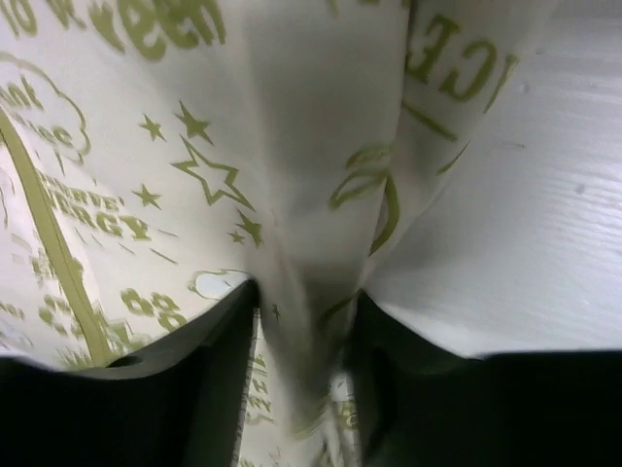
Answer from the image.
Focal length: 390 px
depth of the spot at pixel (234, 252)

13.2 centimeters

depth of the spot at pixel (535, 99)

9.0 centimeters

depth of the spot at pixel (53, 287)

19.8 centimeters

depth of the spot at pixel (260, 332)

14.8 centimeters

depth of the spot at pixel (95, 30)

10.0 centimeters

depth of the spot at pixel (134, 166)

12.5 centimeters

